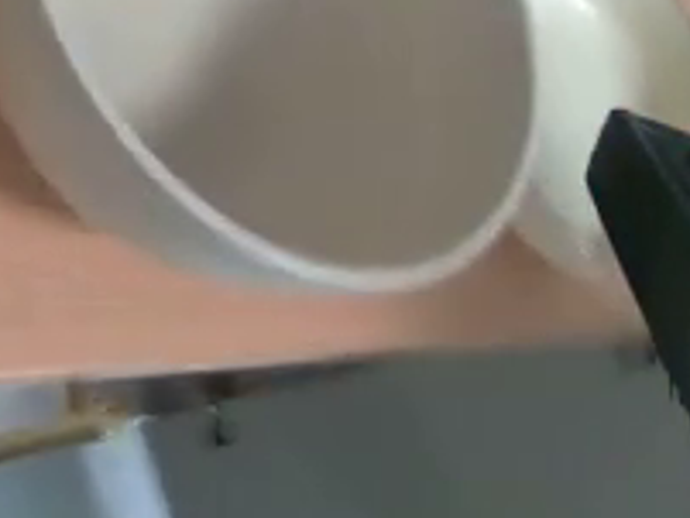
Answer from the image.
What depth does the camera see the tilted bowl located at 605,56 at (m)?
0.434
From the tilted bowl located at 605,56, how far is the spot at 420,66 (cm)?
16.7
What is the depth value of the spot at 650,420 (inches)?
27.2
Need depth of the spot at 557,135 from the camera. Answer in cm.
40.6
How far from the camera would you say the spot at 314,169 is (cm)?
27.8
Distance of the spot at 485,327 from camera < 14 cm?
No
